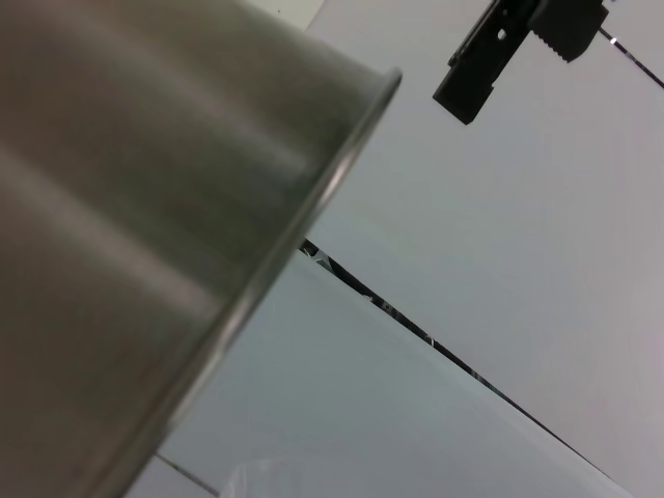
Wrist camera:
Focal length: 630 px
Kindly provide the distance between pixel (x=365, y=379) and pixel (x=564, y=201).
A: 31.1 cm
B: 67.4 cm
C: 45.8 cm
A
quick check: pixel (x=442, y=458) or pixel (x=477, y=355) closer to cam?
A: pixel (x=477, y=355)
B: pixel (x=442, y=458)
B
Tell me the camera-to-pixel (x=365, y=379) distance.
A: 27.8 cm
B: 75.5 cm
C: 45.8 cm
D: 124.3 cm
B
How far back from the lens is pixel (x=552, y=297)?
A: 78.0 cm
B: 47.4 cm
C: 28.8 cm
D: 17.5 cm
A
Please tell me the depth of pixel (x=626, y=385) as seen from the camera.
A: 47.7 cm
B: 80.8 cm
B
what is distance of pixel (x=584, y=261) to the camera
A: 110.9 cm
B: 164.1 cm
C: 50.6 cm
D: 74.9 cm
D
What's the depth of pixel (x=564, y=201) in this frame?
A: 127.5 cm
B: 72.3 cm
B
